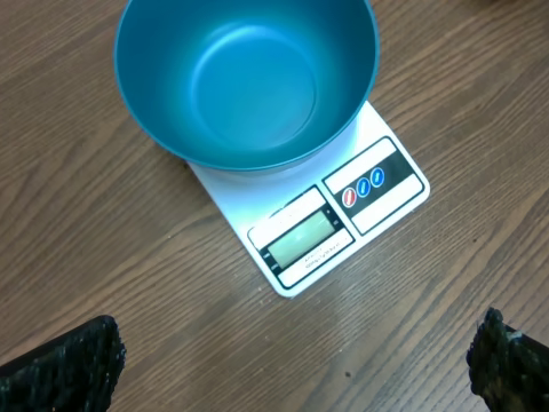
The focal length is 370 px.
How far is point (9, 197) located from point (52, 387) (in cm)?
32.2

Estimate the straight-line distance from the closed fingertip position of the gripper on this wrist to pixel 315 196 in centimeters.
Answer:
20.7

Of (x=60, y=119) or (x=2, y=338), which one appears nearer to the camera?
(x=2, y=338)

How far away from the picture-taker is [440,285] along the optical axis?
29.3 cm

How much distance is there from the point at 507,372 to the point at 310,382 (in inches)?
9.07

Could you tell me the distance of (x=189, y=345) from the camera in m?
0.30

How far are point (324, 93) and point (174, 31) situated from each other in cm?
12.0

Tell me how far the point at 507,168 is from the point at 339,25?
18.9cm

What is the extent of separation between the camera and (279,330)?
0.968 feet

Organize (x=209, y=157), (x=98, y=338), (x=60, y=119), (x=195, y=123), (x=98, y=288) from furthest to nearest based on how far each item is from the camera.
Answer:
(x=60, y=119) > (x=98, y=288) > (x=195, y=123) > (x=209, y=157) > (x=98, y=338)

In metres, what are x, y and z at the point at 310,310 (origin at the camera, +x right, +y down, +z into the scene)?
(0.029, 0.084, 0.296)

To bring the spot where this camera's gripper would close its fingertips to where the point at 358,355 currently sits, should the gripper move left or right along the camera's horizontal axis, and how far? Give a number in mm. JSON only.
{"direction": "right", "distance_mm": 60}

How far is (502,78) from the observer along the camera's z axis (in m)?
0.33

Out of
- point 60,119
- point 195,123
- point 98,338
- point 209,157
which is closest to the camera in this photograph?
point 98,338

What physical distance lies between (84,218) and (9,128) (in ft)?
0.37

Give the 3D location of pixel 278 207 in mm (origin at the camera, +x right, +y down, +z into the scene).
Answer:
(4, 1, 296)

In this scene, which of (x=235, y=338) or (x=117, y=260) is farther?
(x=117, y=260)

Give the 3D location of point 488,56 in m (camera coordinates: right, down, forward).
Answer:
(0.201, -0.140, 0.332)

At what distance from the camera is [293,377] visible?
0.942 ft

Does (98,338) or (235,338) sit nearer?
(98,338)

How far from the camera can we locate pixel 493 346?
0.279 feet

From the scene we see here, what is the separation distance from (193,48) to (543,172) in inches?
12.32

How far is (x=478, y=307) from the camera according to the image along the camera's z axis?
287mm

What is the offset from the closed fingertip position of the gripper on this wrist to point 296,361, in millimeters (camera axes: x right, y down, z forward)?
(11, 87, 194)

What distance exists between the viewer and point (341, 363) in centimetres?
28.6

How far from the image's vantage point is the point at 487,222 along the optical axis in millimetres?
300

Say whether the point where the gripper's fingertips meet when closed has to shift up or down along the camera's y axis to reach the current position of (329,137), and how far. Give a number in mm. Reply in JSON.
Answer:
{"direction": "up", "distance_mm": 75}
